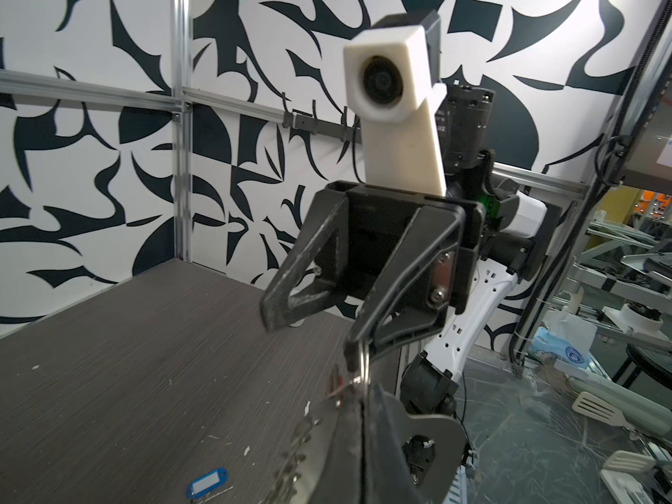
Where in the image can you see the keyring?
[360, 371]

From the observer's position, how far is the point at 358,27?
2.009 ft

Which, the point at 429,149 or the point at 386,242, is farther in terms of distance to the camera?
the point at 386,242

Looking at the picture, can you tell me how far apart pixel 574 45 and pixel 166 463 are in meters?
0.970

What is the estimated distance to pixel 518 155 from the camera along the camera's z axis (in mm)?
590

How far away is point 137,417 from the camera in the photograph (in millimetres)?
481

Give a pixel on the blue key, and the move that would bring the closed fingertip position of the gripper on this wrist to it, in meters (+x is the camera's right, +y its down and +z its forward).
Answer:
(207, 482), offset (-0.179, 0.244, 0.317)

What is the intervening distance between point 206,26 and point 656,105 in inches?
37.21

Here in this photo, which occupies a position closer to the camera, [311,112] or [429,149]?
[429,149]

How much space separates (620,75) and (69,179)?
112.9 cm

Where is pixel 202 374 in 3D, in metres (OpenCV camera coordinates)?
(-0.246, 0.214, 0.564)

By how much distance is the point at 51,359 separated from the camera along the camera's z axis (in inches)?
21.64

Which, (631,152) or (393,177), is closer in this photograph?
(393,177)

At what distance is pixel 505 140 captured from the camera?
59.0cm

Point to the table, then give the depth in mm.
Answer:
(122, 371), 548 mm

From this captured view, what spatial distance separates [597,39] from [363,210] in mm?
693

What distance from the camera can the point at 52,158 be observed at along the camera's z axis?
59.5 centimetres

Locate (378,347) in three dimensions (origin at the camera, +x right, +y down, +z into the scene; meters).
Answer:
(0.018, 0.036, 0.117)

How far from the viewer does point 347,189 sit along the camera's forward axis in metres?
0.183

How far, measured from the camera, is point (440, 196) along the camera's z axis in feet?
0.512
